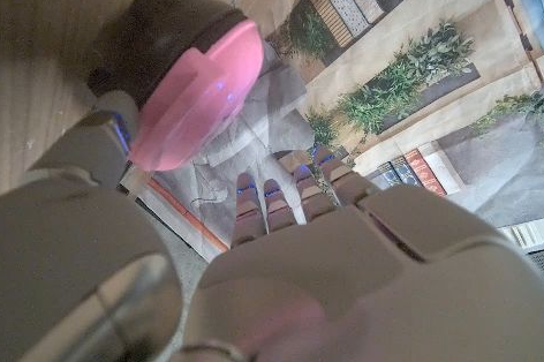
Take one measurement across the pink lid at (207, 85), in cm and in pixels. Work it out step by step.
Actual span ≈ 10.4 cm
Endpoints: (142, 169), (255, 26)
Apparent span = √((255 − 142)² + (169 − 26)²) = 182 px
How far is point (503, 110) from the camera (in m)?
0.488
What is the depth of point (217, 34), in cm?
13.9
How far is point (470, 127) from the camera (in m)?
0.521
